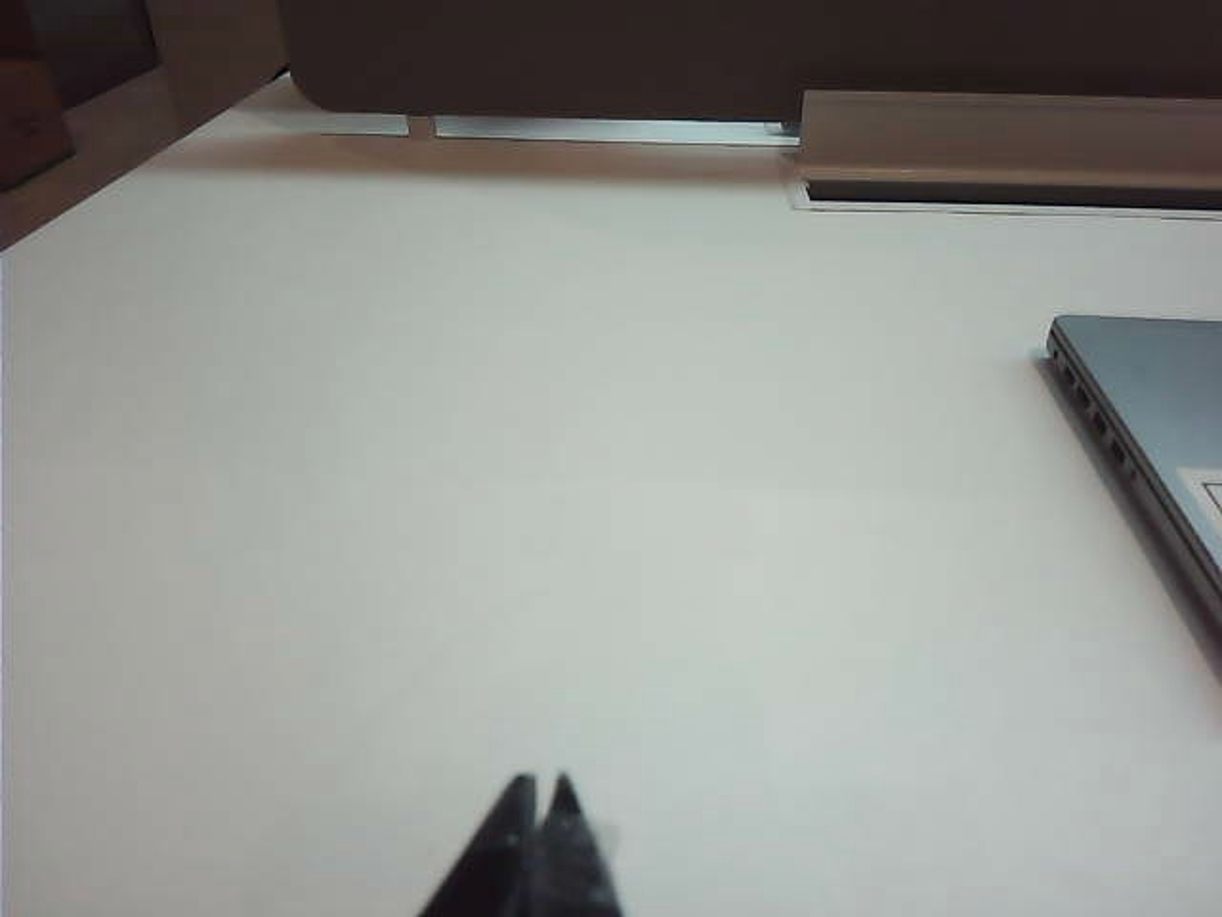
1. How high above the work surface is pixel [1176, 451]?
It's 21 mm up.
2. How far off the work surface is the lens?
The camera is at 216 mm.
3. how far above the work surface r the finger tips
The drop is 130 mm.
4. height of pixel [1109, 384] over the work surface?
It's 22 mm up.
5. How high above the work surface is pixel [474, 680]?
It's 0 mm up.
